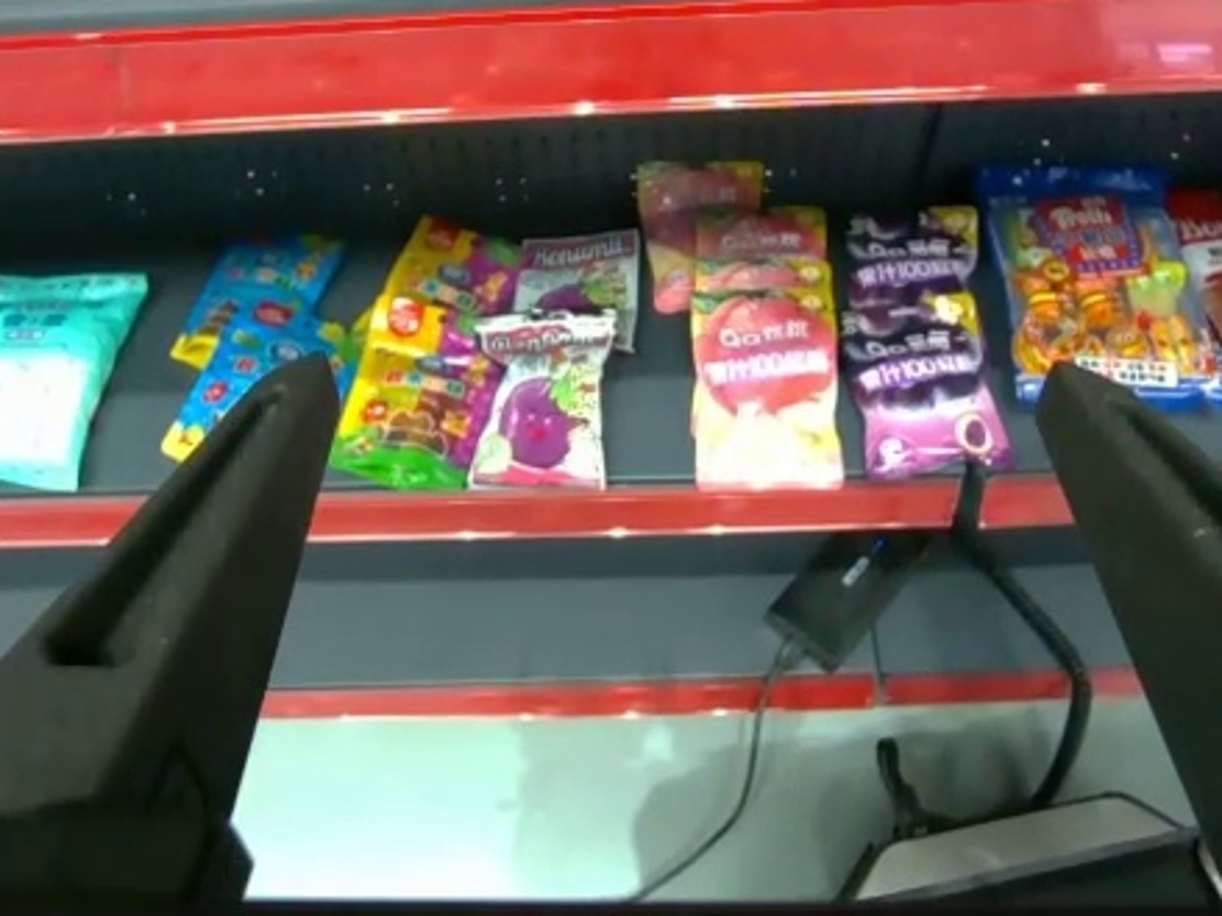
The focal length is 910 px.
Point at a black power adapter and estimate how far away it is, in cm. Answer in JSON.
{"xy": [833, 599], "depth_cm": 102.0}
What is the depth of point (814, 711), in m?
1.056
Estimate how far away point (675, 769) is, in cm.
106.3
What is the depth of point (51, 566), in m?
1.121
